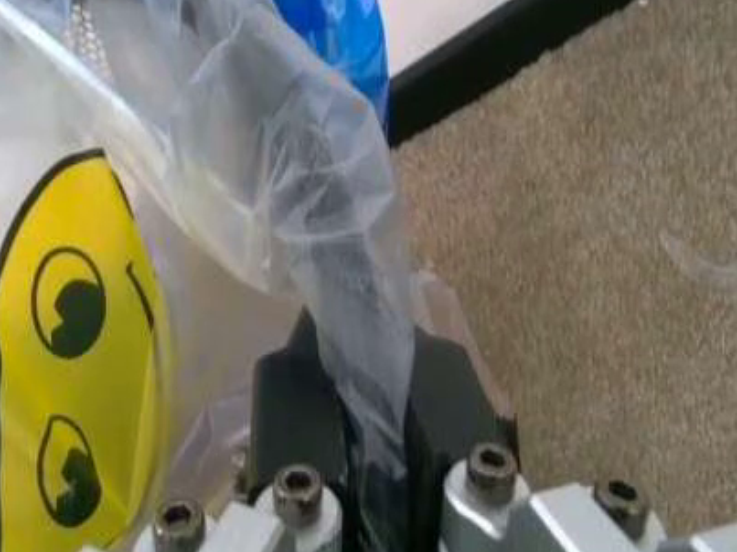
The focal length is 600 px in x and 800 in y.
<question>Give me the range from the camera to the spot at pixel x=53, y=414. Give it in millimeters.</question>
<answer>138 millimeters.</answer>
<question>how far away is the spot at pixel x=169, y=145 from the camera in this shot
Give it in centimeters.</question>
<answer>11.9 centimeters.</answer>
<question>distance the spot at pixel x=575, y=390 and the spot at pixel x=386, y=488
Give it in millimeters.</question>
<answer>319 millimeters.</answer>
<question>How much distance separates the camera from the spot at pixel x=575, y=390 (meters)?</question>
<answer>0.393 meters.</answer>
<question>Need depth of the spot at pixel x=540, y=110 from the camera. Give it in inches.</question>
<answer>18.6 inches.</answer>
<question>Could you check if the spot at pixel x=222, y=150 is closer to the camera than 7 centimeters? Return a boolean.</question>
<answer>False</answer>
